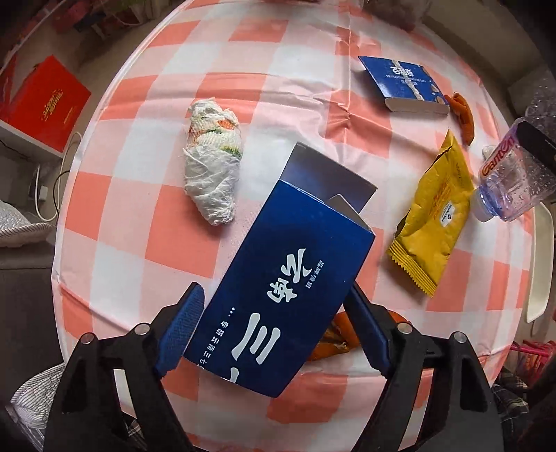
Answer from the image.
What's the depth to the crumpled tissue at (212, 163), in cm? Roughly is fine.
11

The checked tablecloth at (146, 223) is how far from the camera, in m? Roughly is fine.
0.14

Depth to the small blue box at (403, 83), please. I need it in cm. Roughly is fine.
13

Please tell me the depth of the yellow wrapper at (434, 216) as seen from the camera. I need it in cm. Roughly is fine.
13

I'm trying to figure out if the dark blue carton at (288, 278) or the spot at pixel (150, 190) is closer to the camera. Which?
dark blue carton at (288, 278)

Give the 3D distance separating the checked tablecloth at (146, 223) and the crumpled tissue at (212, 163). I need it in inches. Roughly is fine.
3

